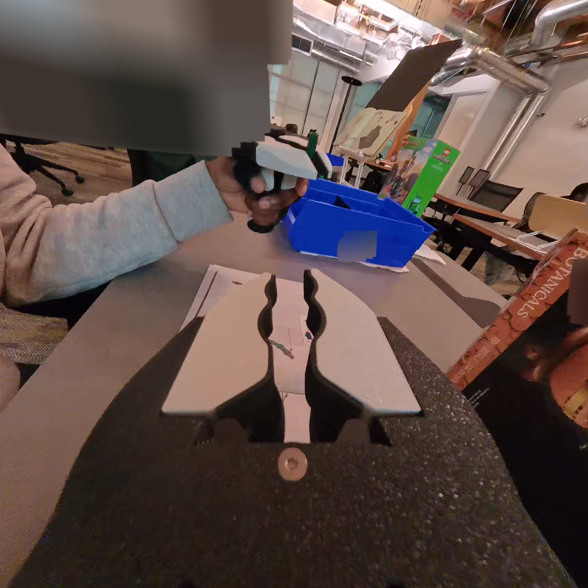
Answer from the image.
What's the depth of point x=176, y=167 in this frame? It's roughly 818 mm from the lens.
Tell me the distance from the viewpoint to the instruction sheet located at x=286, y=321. The depth is 304 mm.
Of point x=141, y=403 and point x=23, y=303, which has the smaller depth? That's point x=141, y=403.
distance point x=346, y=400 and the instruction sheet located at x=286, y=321 Around 240 mm.
